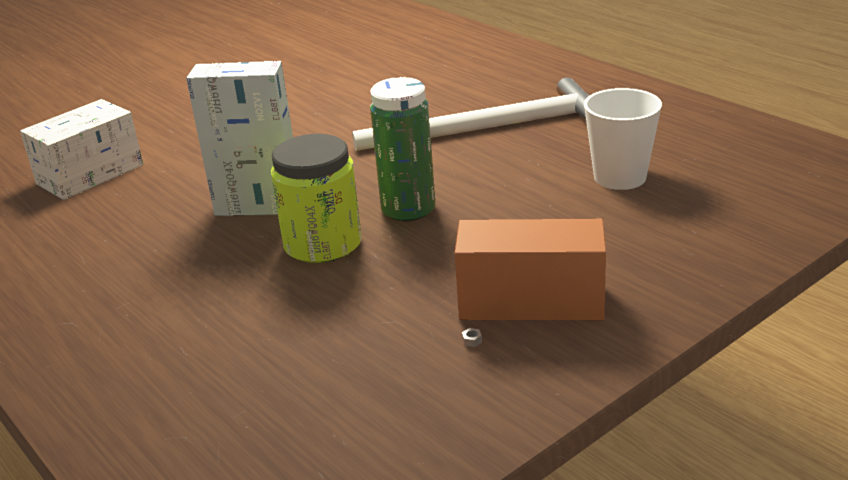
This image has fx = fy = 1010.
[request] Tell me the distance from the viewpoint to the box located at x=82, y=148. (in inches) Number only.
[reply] 47.4
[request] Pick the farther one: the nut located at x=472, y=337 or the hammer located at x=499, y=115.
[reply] hammer
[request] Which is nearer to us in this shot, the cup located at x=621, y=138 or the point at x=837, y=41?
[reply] cup located at x=621, y=138
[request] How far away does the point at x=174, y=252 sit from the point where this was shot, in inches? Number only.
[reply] 42.8
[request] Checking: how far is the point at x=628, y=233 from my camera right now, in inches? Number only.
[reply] 41.5
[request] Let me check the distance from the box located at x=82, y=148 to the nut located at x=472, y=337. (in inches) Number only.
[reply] 22.4
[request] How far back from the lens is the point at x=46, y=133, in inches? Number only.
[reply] 47.1
